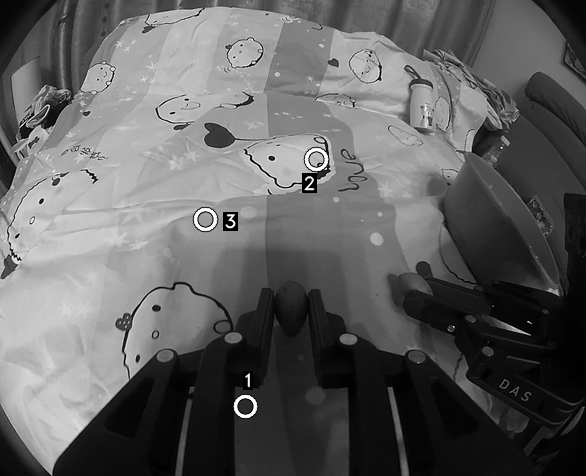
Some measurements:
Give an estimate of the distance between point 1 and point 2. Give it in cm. 23.7
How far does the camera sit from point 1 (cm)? 9.4
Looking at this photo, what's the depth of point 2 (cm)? 24.0
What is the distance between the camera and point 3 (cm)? 16.2
